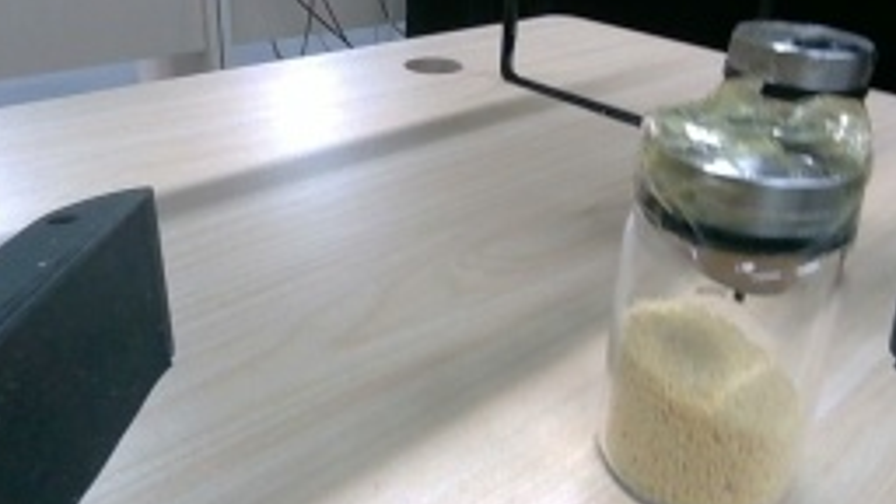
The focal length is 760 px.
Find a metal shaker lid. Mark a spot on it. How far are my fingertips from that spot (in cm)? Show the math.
Where the fingertips would meet: at (533, 204), depth ≈ 11.4 cm
Metal shaker lid: at (806, 57), depth ≈ 28.2 cm
Ahead = object depth - fingertip depth = 28.2 - 11.4 = 16.8 cm
Right of the fingertips ≈ 11.6 cm
Down from the fingertips ≈ -4.3 cm
Total distance = sqrt(ahead^2 + right^2 + down^2) = sqrt(16.8^2 + 11.6^2 + (-4.3)^2) = 20.9 cm
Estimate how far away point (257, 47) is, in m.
2.056
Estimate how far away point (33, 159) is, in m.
0.427
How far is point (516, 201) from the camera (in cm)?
40.1
